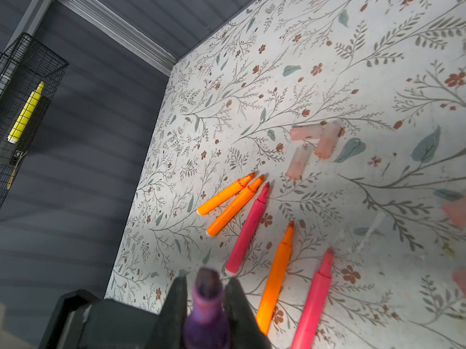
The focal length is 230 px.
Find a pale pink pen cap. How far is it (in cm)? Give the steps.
Position in the image: (328, 142)
Opposite edges: (321, 158), (335, 121)
Apparent span = √((335 - 321)² + (158 - 121)²) = 40 px
True span ≈ 4.2 cm
Distance from the camera = focal length · true span / apparent span = 230 · 4.2 / 40 = 24.1 cm
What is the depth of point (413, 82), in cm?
22.2
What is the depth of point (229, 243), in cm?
33.0
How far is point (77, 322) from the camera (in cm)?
11.7
